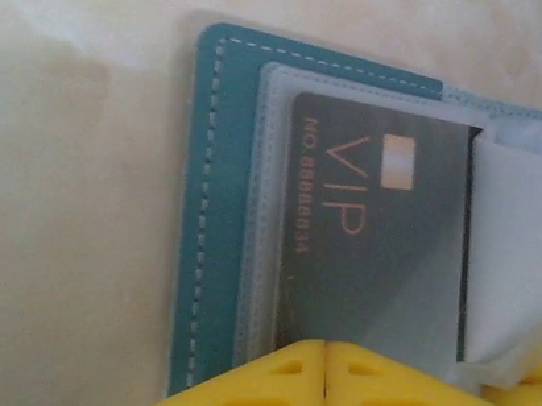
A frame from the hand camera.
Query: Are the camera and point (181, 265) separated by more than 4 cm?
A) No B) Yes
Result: B
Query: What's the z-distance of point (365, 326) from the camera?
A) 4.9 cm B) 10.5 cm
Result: B
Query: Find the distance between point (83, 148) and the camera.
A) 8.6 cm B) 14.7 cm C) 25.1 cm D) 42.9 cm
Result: A
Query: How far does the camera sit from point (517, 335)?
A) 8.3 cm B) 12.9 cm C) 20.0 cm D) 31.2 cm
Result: A
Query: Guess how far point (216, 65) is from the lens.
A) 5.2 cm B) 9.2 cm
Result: B
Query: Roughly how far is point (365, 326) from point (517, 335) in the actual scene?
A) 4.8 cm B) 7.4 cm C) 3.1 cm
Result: C
